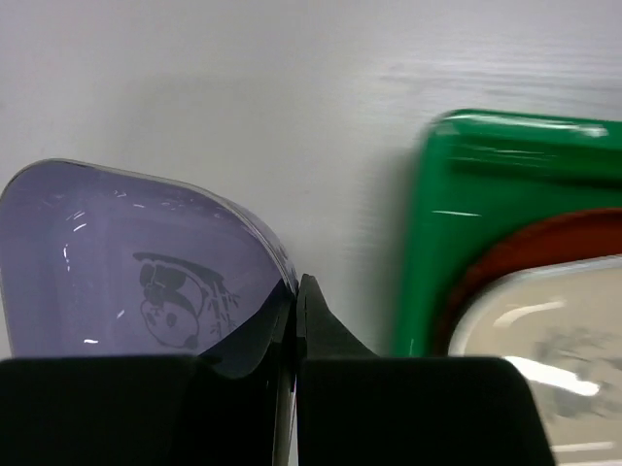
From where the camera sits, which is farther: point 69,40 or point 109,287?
point 69,40

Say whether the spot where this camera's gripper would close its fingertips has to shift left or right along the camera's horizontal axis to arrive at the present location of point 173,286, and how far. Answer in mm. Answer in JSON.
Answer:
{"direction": "left", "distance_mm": 58}

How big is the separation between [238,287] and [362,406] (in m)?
0.139

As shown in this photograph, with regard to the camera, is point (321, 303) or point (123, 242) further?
point (123, 242)

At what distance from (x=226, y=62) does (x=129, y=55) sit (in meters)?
0.067

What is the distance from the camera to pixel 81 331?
190mm

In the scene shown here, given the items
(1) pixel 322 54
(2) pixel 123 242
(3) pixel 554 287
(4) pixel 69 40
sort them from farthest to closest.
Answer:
(4) pixel 69 40 > (1) pixel 322 54 > (3) pixel 554 287 > (2) pixel 123 242

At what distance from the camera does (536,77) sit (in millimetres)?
217

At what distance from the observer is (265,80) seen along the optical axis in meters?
0.238

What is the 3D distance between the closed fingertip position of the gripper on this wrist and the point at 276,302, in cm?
3.6

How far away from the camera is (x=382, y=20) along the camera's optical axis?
0.737 feet

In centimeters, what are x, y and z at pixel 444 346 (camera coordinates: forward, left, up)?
(23.3, -8.0, -6.7)

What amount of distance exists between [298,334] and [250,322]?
15 millimetres

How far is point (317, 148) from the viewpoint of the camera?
239 millimetres

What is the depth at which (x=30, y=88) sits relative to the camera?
26.1 cm

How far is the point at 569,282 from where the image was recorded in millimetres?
199

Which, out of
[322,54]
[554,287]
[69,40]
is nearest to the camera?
[554,287]

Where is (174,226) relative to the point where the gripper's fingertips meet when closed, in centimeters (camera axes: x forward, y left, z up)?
(1.9, 5.5, 2.3)

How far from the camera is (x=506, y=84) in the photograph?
21.9 cm

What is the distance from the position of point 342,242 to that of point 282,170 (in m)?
0.059

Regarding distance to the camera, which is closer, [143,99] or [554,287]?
[554,287]

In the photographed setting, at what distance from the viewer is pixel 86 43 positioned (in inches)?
9.91

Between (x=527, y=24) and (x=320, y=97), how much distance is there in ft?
0.405

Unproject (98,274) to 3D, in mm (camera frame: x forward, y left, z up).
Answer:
(182, 102, -18)

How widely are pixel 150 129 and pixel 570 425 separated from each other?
305 mm

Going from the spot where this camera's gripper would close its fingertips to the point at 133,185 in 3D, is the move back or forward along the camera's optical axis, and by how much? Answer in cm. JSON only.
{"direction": "forward", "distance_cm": 2.1}

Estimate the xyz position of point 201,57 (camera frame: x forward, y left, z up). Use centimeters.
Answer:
(24.2, 7.1, 11.3)
